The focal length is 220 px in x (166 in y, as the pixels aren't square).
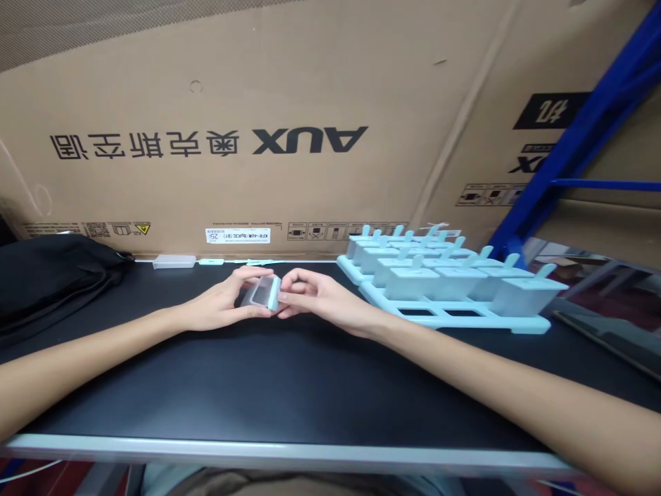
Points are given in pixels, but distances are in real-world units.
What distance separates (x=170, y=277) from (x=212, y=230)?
0.166 meters

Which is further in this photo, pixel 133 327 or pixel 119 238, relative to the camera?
pixel 119 238

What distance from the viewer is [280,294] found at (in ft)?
0.919

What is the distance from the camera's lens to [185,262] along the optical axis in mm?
416

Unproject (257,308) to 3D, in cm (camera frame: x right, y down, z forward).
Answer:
(-8.7, 10.0, 26.1)

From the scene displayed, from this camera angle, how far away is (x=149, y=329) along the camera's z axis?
0.194 meters

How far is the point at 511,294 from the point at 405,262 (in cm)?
12.4

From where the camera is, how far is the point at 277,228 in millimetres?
471

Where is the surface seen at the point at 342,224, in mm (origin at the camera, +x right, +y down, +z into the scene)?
(21, -68, 518)

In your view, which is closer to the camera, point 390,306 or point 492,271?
point 390,306

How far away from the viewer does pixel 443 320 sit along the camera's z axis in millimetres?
373

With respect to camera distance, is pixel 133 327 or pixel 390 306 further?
pixel 390 306

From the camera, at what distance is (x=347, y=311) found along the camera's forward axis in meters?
0.259

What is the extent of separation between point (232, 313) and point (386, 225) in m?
0.410

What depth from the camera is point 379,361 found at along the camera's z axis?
319 millimetres

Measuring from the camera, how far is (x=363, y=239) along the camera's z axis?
0.489 m

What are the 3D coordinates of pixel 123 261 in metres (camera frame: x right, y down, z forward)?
(-0.406, 0.036, 0.329)

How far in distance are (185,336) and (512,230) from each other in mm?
683

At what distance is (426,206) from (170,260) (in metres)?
0.563

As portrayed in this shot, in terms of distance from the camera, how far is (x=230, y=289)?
25.2cm

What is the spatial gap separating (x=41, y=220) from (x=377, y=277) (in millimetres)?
719
